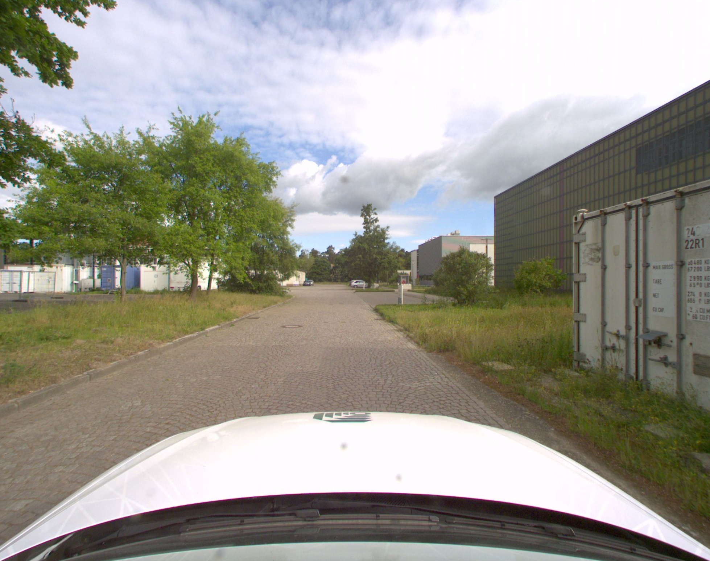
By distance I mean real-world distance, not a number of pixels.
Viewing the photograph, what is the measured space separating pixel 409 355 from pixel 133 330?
7043 millimetres

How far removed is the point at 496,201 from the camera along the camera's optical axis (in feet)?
126

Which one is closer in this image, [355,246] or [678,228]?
[678,228]

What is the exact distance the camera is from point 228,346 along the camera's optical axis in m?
8.56

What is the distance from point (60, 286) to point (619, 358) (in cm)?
4437

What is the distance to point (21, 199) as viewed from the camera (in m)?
12.1

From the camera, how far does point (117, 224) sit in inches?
547

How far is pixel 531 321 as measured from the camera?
11338mm

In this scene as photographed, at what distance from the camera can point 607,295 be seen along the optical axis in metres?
5.32

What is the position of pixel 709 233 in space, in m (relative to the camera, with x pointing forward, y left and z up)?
(3.87, -3.67, 0.48)

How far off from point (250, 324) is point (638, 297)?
1120 cm

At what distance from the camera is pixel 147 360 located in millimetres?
7033

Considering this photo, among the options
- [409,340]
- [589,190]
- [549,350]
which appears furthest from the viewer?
[589,190]

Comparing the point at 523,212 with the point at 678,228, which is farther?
the point at 523,212

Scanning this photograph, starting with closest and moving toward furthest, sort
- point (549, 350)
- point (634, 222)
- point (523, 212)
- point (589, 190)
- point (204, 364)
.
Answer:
point (634, 222) → point (549, 350) → point (204, 364) → point (589, 190) → point (523, 212)

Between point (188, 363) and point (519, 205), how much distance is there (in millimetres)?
33721

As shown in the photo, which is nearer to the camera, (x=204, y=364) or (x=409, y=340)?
(x=204, y=364)

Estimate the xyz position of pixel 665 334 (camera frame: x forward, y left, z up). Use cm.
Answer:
(439, -368, -63)

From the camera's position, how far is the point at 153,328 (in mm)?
8788

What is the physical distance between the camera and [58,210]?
40.5ft

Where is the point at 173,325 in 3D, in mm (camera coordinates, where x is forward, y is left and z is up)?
(10360, 5529, -1327)

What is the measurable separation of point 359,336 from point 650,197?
6929mm

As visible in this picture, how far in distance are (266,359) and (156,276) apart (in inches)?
1357
